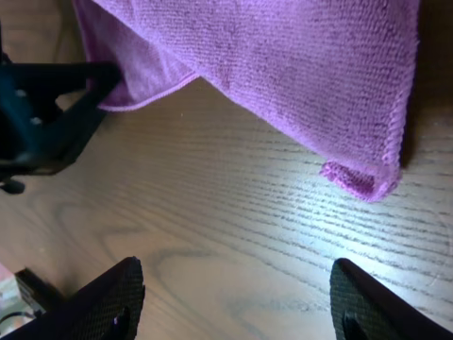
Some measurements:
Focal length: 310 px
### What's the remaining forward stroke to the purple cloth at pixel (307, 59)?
63 millimeters

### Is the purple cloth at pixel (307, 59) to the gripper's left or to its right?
right

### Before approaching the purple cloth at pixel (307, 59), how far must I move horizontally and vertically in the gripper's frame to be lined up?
30 millimeters to the right and 59 millimeters up

